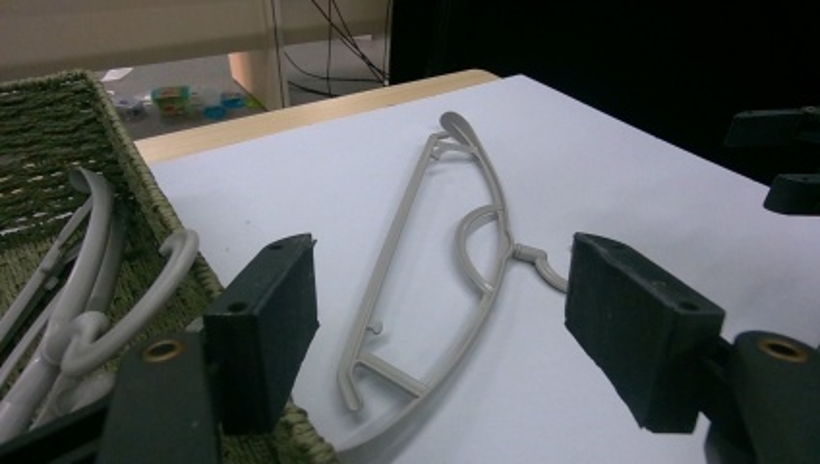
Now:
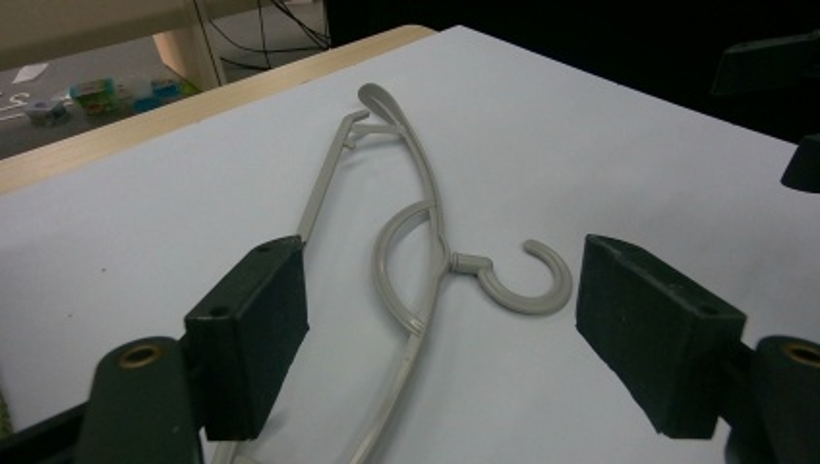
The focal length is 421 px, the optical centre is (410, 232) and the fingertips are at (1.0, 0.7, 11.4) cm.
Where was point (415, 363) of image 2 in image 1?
[488, 312]
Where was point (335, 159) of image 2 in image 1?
[424, 166]
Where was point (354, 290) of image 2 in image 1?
[438, 261]
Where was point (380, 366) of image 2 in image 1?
[460, 313]
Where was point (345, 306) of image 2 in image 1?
[432, 271]
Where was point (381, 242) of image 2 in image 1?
[461, 229]
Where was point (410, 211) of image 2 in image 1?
[482, 211]
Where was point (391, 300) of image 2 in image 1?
[469, 268]
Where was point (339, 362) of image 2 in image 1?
[429, 306]
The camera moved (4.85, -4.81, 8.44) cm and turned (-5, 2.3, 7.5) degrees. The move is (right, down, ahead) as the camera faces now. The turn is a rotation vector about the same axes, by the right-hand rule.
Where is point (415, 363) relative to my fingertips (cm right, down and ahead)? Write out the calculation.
Match in image 1: (488, 312)
Lens distortion: small
Without the rotation = (488, 312) rotated by (5, -2.3, -7.5) degrees = (477, 265)
Shift in y = 265 − 363 = -98 px
Pixels from centre = 265 − 232 = 33 px
Depth = (focal length × move down − pixels from centre × move ahead) ÷ shift = (421 × (-4.81) − 33 × 8.44) ÷ (-98) = (-2025.01 − 278.52) ÷ (-98) = -2303.53 ÷ (-98) = 23.5 cm
Right of the camera = (x − centre x) × depth ÷ focal length = (415 − 410) × 23.5 ÷ 421 = 0.3 cm
Down from the camera = (y − centre y) × depth ÷ focal length = (363 − 232) × 23.5 ÷ 421 = 7.3 cm
From the fingertips = (right, down, depth) − fingertips = (0.3, 7.3, 23.5) − (1.0, 0.7, 11.4) = (-0.7, 6.6, 12.1) cm
Would closing now pinch that exact spot? no
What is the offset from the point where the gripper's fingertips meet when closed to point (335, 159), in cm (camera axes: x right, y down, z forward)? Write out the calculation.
Match in image 1: (424, 166)
Lens distortion: small
Without the rotation = (424, 166) rotated by (5, -2.3, -7.5) degrees = (396, 128)
Shift in x = 396 − 335 = 61 px
Pixels from centre = 396 − 410 = -14 px
Depth = (focal length × move right − pixels from centre × move ahead) ÷ shift = (421 × 4.85 − (-14) × 8.44) ÷ 61 = (2041.85 − (-118.16)) ÷ 61 = 2160.01 ÷ 61 = 35.4 cm
Right of the camera = (x − centre x) × depth ÷ focal length = (335 − 410) × 35.4 ÷ 421 = -6.3 cm
Down from the camera = (y − centre y) × depth ÷ focal length = (159 − 232) × 35.4 ÷ 421 = -6.1 cm
From the fingertips = (right, down, depth) − fingertips = (-6.3, -6.1, 35.4) − (1.0, 0.7, 11.4) = (-7.3, -6.8, 24.0) cm
Would closing now pinch that exact spot? no
